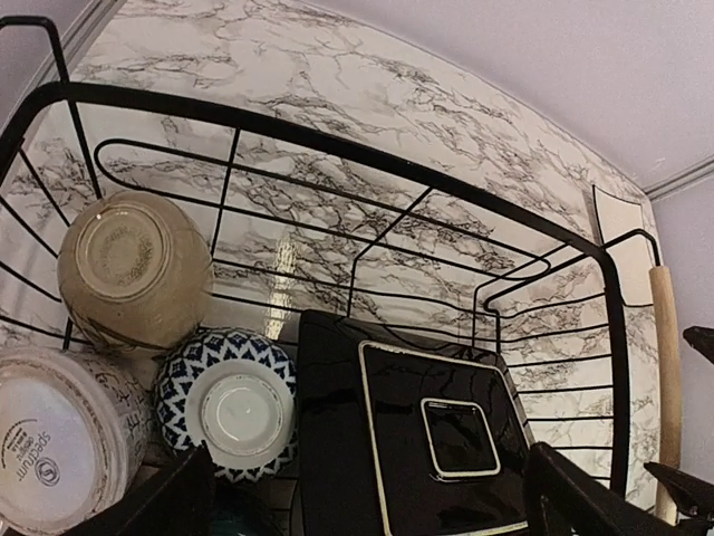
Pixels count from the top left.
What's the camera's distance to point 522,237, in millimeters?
Close to 462 millimeters.
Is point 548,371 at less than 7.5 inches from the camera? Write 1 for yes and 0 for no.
0
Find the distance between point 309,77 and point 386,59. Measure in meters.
Estimated: 0.129 meters.
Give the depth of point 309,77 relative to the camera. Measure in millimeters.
It's roughly 387 millimeters from the lens.
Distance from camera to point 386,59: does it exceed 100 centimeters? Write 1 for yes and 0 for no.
0
